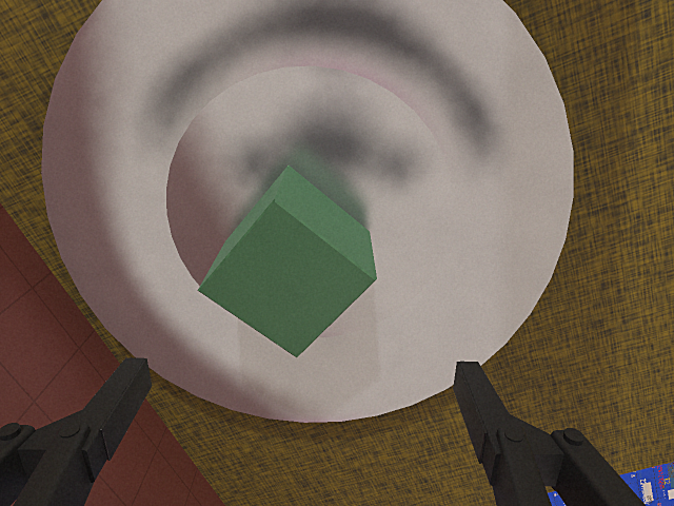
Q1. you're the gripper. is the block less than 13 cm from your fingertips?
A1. yes

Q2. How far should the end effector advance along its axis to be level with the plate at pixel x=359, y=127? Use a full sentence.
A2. The remaining forward travel before the fingers are even with the plate is 11.0 cm.

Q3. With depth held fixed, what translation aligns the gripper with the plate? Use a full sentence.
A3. Aiming the tool tip at the plate without moving forward requires 2.2 cm to the right and 6.3 cm up.

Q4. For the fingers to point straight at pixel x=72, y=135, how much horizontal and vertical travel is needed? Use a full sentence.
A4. The horizontal and vertical correction to target pixel x=72, y=135 is 11.4 cm to the left and 6.0 cm up.

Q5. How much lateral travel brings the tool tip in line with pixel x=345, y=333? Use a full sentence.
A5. The left/right displacement of pixel x=345, y=333 relative to the tool tip is 1.7 cm to the right.

